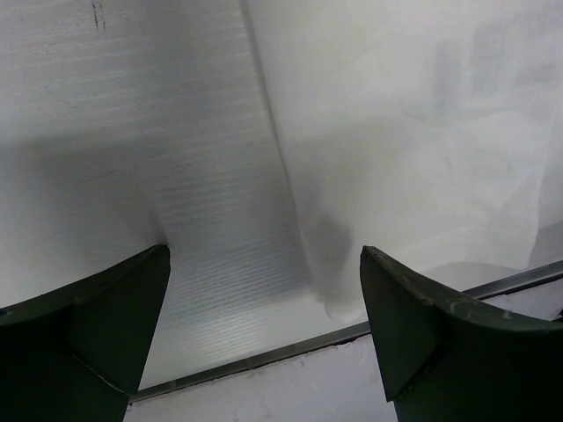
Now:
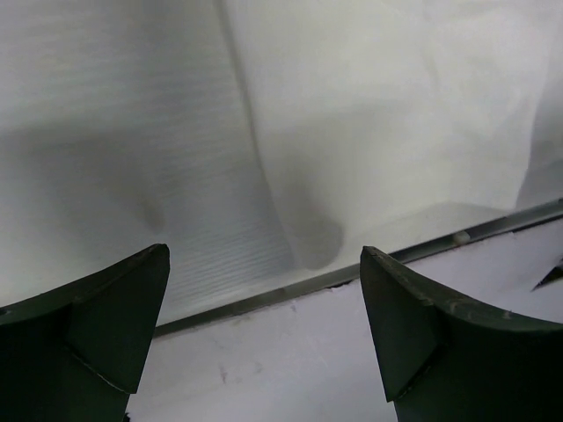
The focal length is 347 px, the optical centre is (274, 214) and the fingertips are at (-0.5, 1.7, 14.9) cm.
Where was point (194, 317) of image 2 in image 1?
[212, 371]
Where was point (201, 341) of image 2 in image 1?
[218, 392]
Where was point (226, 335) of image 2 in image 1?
[240, 387]
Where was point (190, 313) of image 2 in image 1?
[208, 365]
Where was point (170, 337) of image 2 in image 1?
[190, 389]
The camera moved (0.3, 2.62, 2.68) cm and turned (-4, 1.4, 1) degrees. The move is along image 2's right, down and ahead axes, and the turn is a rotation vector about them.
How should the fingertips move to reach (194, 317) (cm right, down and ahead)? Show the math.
Same point in image 1: (212, 371)
Lens distortion: small
Corrected for the turn = (212, 371) rotated by (4, -1.4, -1) degrees = (208, 344)
Disparity in y = 344 - 317 = 27 px
Pixels from centre = 344 - 214 = 130 px
Depth = (focal length * move down - pixels from centre * move ahead) / disparity = (347 * 2.62 - 130 * 2.68) / 27 = (909.14 - 348.4) / 27 = 560.74 / 27 = 20.8 cm
Right of the camera = (x - centre x) * depth / focal length = (194 - 274) * 20.8 / 347 = -4.8 cm
Down from the camera = (y - centre y) * depth / focal length = (317 - 214) * 20.8 / 347 = 6.2 cm
From the fingertips = (right, down, depth) - fingertips = (-4.8, 6.2, 20.8) - (-0.5, 1.7, 14.9) = (-4.3, 4.5, 5.9) cm
Would closing now pinch that exact spot? no
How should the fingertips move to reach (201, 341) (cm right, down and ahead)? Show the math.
Same point in image 1: (218, 392)
Lens distortion: small
Corrected for the turn = (218, 392) rotated by (4, -1.4, -1) degrees = (214, 364)
Disparity in y = 364 - 341 = 23 px
Pixels from centre = 364 - 214 = 150 px
Depth = (focal length * move down - pixels from centre * move ahead) / disparity = (347 * 2.62 - 150 * 2.68) / 23 = (909.14 - 402) / 23 = 507.14 / 23 = 22.0 cm
Right of the camera = (x - centre x) * depth / focal length = (201 - 274) * 22.0 / 347 = -4.6 cm
Down from the camera = (y - centre y) * depth / focal length = (341 - 214) * 22.0 / 347 = 8.1 cm
From the fingertips = (right, down, depth) - fingertips = (-4.6, 8.1, 22.0) - (-0.5, 1.7, 14.9) = (-4.1, 6.4, 7.1) cm
Would closing now pinch that exact spot? no
